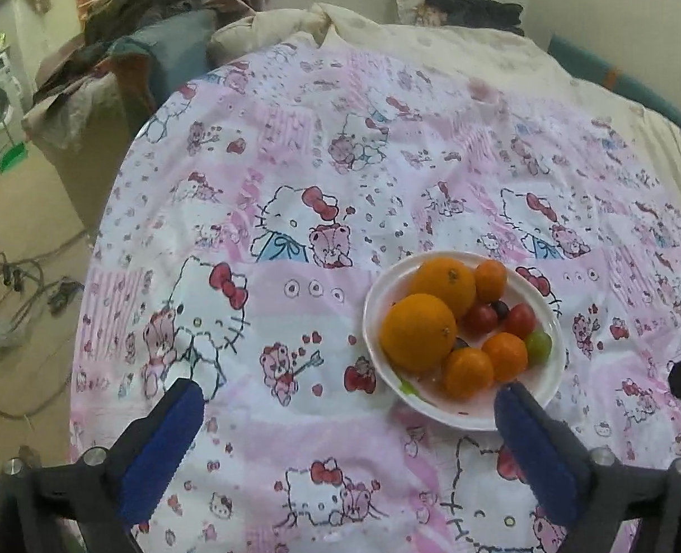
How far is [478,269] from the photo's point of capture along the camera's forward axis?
0.327m

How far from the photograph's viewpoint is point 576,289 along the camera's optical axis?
13.55 inches

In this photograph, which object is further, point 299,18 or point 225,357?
point 299,18

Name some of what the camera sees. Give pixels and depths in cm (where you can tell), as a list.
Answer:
- green fruit (538,344): 27.8 cm
- white plate (541,395)
- pink cartoon-print bedspread (290,216): 38.4 cm

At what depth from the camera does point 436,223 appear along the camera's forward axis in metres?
0.408

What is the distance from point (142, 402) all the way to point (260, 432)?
0.101m

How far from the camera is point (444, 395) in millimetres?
272

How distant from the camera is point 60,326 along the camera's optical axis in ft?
2.668

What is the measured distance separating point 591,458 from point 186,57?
2.186ft

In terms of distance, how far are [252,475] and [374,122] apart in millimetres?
528

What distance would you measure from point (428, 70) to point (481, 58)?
0.411 metres

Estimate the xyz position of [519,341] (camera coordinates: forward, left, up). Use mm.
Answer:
(276, -159, -57)

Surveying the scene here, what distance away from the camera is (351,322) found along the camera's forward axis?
310 mm

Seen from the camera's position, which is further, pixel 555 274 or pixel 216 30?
pixel 216 30

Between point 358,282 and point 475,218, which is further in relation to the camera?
point 475,218

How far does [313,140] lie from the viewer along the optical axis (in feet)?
1.659

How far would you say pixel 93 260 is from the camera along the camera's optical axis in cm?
31.4

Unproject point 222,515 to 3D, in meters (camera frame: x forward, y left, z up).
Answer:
(0.184, 0.081, -0.162)
